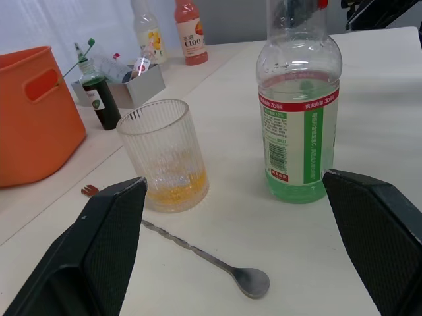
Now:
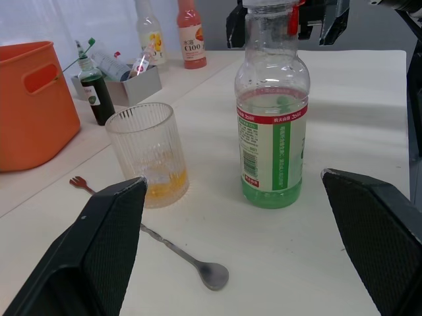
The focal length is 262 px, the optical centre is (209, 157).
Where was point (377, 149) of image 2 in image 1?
[407, 130]
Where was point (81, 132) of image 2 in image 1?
[87, 139]
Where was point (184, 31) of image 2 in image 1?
[183, 26]
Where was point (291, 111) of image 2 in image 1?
[323, 95]
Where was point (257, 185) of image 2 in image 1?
[286, 180]
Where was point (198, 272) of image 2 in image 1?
[234, 280]
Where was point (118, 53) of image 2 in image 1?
[117, 55]
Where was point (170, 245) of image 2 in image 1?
[199, 252]
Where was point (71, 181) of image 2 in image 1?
[83, 190]
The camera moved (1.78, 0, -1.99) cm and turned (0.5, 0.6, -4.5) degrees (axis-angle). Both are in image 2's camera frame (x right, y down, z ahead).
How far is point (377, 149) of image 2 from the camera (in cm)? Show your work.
In image 1: (407, 130)
Lens distortion: too large to triangulate
Estimated depth ≈ 31.1 cm
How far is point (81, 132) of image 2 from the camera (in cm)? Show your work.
In image 1: (87, 139)
Lens distortion: small
Corrected for the turn = (87, 139) rotated by (-0.5, -0.6, 4.5) degrees = (85, 132)
Parallax in x = 85 − 81 = 4 px, too small to triangulate
Estimated depth ≈ 46.8 cm
